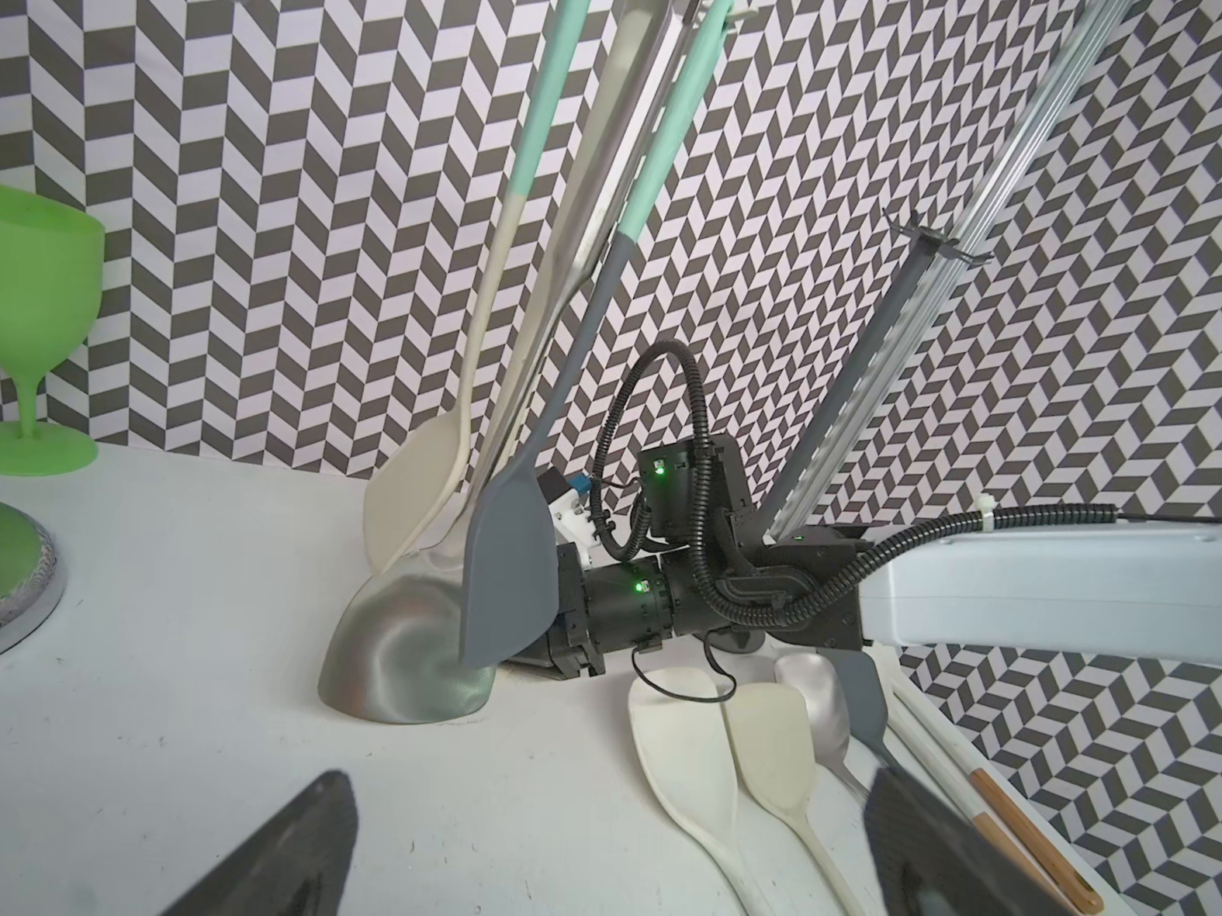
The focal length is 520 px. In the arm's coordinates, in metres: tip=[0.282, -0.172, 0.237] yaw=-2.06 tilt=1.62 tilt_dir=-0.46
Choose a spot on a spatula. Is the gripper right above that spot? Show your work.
Spatula: pixel (766, 710)
Going straight down, the gripper lands: below the image
Gap right in the image ≈ 0.240 m
Gap up in the image ≈ 0.259 m
Image right, in the arm's axes = (cos(yaw), sin(yaw)) = (cos(-2.06), sin(-2.06)) = (-0.470, -0.883)
Image up, in the arm's axes = (-sin(yaw), cos(yaw)) = (0.883, -0.470)
Move = gap right · image right + gap up · image up = 0.240 · (-0.470, -0.883) + 0.259 · (0.883, -0.470) = (0.116, -0.334) m
New position = tip + move = (0.282, -0.172) + (0.116, -0.334) = (0.398, -0.506) m
Length of the move = √(0.116² + (-0.334)²) = 0.354 m
Lined up (within 0.02 m)? 0.354 ≥ 0.02, so no
